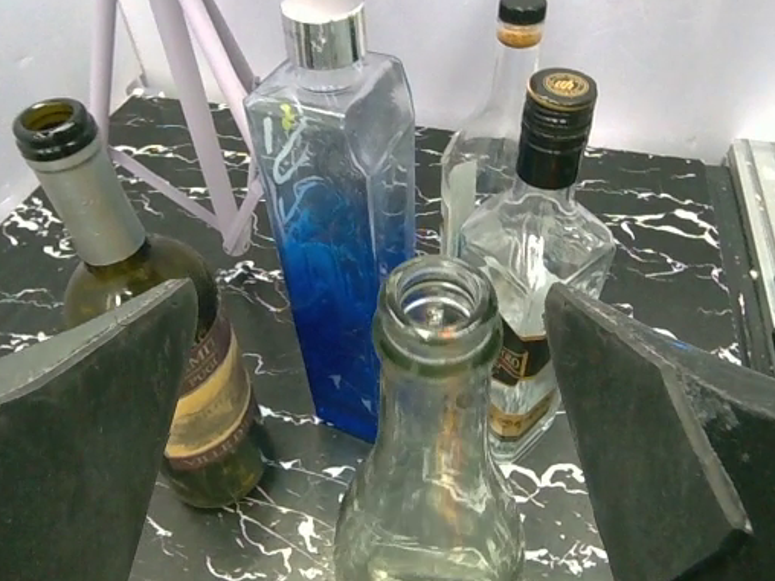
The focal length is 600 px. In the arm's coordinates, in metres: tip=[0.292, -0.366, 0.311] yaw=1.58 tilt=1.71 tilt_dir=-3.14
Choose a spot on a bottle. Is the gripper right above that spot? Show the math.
Bottle: at (330, 118)
Where the gripper would land: below the picture
Error right in the picture ≈ -0.019 m
Error up in the picture ≈ 0.109 m
Picture right, in the arm's axes = (cos(yaw), sin(yaw)) = (cos(1.58), sin(1.58)) = (-0.009, 1.000)
Picture up, in the arm's axes = (-sin(yaw), cos(yaw)) = (-1.000, -0.009)
Move = error right × picture right + error up × picture up = -0.019 × (-0.009, 1.000) + 0.109 × (-1.000, -0.009) = (-0.109, -0.020) m
Target = tip + move = (0.292, -0.366) + (-0.109, -0.020) = (0.183, -0.386) m
Distance to move = √((-0.109)² + (-0.020)²) = 0.111 m
Lined up (within 0.02 m)? 0.111 ≥ 0.02, so no
